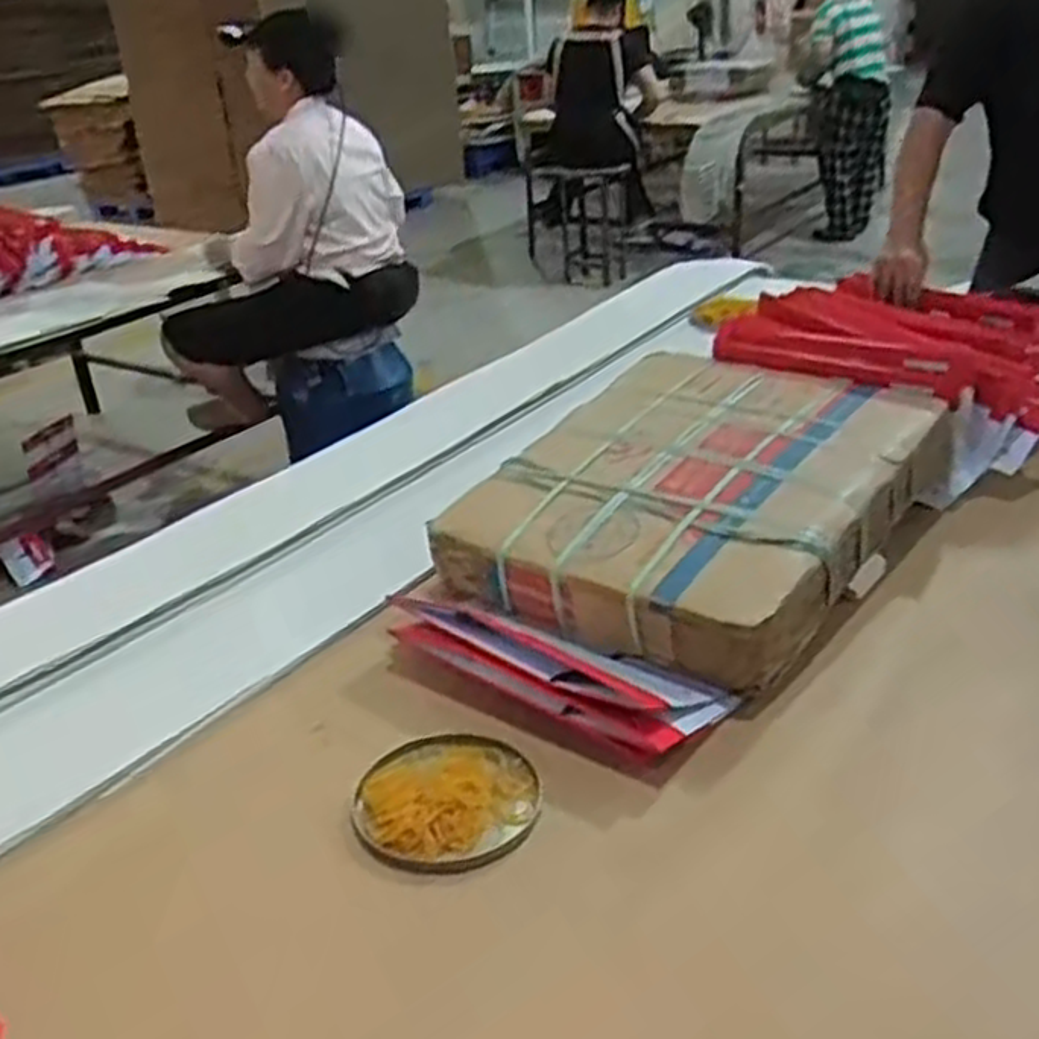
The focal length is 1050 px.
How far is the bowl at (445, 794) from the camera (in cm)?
95.5
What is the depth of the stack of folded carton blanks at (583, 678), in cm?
109.4
